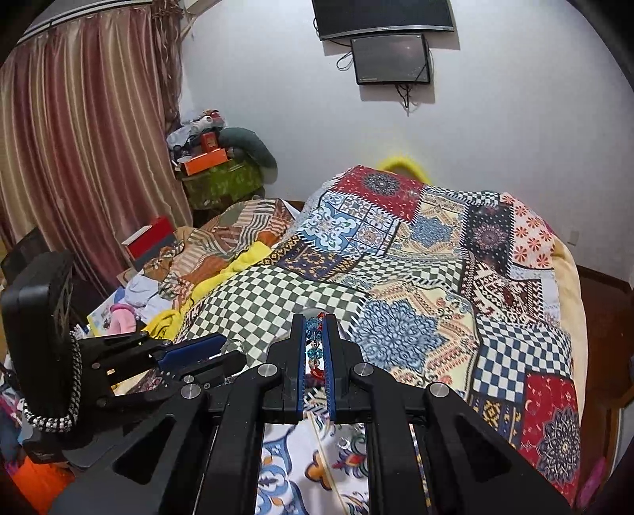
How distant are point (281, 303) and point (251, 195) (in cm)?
152.4

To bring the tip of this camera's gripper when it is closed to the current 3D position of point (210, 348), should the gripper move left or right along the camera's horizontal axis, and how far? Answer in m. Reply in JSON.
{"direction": "left", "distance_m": 0.077}

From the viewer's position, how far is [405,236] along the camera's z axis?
0.559 m

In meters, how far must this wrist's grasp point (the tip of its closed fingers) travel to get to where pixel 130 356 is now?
0.131

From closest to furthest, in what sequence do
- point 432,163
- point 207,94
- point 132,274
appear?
point 132,274 < point 432,163 < point 207,94

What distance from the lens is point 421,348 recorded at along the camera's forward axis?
0.852 feet

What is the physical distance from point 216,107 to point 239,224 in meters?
1.246

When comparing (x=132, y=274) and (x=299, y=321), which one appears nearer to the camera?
(x=299, y=321)

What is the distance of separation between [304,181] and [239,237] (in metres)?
0.828

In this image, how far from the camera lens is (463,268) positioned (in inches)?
14.94

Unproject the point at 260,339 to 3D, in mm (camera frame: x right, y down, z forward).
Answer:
(-67, 108, 325)

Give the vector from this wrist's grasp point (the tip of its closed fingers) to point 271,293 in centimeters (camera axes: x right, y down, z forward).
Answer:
(-6.0, 1.3, 24.9)

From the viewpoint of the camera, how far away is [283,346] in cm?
9.2

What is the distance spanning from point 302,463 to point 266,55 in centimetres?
184.9

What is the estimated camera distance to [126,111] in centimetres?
114.7

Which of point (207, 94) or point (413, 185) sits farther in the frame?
point (207, 94)

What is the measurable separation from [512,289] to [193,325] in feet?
1.977

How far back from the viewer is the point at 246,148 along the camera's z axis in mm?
1477

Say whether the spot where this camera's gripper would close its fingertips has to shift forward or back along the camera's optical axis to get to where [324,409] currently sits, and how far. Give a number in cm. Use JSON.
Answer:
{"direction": "forward", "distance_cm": 8.5}

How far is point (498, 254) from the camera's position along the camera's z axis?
45.6 centimetres

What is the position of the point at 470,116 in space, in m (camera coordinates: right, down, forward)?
(0.820, -0.741, 0.880)

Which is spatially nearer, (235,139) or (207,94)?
(235,139)

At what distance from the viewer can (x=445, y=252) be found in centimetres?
47.1

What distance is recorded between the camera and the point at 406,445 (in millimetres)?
44

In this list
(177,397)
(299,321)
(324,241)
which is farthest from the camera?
(324,241)

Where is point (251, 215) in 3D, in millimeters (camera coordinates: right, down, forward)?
(-265, -215, 1101)

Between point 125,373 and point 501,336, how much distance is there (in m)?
0.401
